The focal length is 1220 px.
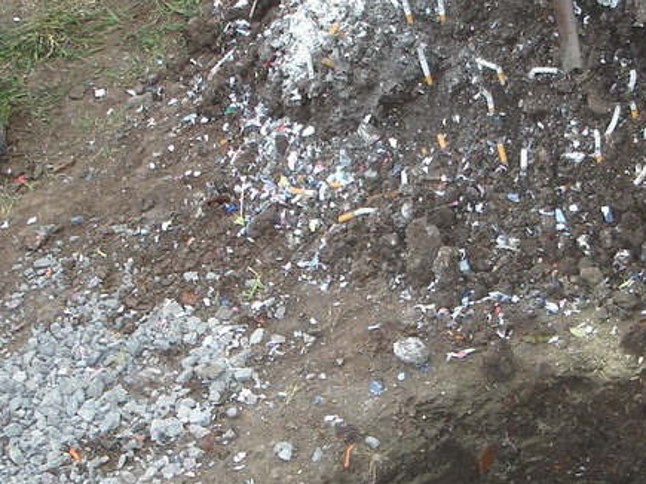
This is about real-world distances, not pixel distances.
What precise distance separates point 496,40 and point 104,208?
156 centimetres

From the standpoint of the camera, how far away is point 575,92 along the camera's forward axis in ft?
13.4

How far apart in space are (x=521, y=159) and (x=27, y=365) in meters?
1.78

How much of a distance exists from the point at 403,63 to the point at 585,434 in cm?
146

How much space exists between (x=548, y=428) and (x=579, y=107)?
107cm

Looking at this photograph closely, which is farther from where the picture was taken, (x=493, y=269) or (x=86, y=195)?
(x=86, y=195)

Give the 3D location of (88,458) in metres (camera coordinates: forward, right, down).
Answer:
(3.81, -0.72, 0.67)

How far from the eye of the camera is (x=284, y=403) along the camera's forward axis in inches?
150

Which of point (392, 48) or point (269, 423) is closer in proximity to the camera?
point (269, 423)

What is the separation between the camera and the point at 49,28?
18.4ft

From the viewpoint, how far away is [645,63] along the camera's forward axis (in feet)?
13.2

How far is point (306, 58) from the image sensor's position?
4.55 metres

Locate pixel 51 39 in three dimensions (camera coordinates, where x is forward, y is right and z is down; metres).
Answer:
(5.53, -1.16, -0.86)

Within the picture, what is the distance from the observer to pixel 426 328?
12.8ft

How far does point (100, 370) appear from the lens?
404 centimetres

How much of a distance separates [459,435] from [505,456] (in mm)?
200

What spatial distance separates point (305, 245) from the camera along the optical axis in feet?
14.0

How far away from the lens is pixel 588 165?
3.99m

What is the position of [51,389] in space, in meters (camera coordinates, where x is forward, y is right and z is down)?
(4.04, -0.88, 0.48)

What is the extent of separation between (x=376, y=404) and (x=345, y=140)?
110 centimetres
